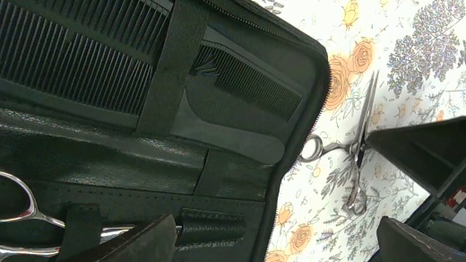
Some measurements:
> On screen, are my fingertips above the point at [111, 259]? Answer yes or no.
yes
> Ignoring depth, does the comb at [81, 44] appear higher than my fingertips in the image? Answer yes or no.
yes
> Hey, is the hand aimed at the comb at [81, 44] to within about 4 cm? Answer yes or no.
no
